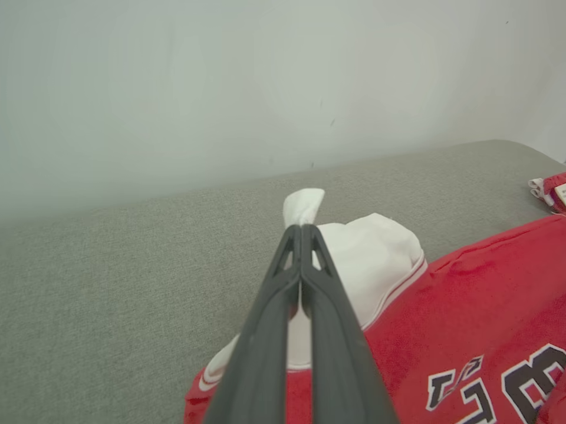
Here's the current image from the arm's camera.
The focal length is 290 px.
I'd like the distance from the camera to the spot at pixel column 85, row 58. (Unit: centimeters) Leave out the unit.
32.2

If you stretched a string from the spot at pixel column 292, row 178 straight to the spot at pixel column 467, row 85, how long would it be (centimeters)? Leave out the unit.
51.9

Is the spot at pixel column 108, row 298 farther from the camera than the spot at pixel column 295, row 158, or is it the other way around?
spot at pixel column 295, row 158

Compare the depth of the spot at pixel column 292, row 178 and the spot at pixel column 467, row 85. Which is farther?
spot at pixel column 467, row 85

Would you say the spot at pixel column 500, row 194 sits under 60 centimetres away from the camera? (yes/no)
yes

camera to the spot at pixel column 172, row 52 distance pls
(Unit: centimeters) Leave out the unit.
35.4

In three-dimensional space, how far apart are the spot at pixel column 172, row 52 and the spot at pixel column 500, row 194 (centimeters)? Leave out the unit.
46.7

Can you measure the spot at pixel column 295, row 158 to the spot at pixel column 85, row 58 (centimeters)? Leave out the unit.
33.9

